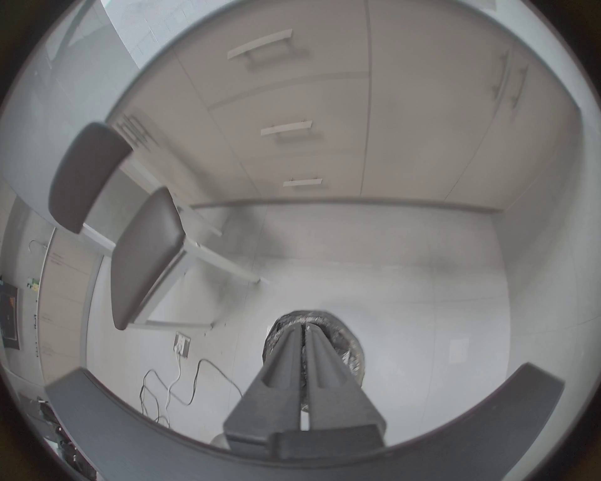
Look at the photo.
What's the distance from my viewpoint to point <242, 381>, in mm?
532 mm.
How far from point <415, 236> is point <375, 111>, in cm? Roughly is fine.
53 cm.
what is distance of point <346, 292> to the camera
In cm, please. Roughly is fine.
60 cm.
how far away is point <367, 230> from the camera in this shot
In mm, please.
684 mm.
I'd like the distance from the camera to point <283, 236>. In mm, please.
772 mm.
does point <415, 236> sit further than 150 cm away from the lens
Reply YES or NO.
NO.
